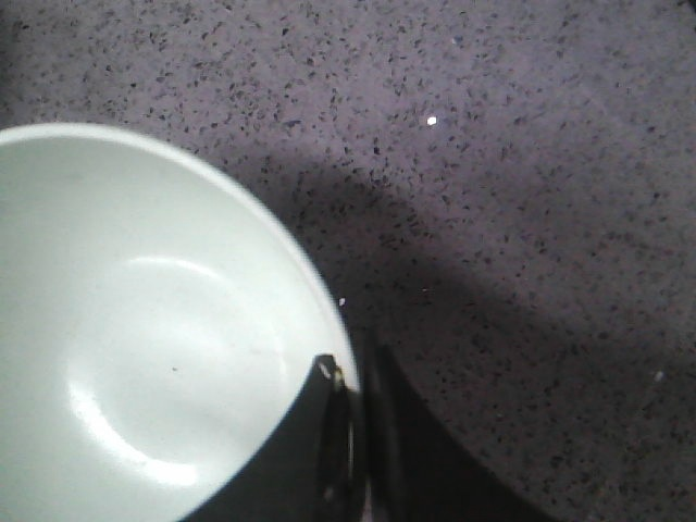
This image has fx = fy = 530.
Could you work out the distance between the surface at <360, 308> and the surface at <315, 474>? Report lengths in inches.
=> I get 4.9in.
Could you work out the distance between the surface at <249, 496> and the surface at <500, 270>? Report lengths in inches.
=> I get 5.6in.
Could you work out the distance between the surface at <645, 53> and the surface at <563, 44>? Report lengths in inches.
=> I get 1.1in.
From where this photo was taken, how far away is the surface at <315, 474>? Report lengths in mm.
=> 71mm or so.
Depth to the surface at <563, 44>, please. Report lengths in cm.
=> Around 19.3cm.
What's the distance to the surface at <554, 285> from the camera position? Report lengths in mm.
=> I'd say 186mm.
